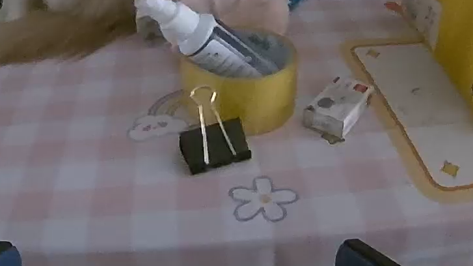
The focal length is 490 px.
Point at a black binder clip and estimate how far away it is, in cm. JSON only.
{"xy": [214, 144], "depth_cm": 30.5}
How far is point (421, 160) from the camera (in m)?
0.291
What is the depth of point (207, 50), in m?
0.319
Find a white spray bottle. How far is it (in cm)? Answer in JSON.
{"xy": [198, 32], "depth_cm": 31.7}
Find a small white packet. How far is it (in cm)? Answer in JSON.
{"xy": [337, 104], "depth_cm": 32.3}
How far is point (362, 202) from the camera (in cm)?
26.9
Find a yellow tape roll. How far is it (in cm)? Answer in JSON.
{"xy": [243, 85], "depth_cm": 31.1}
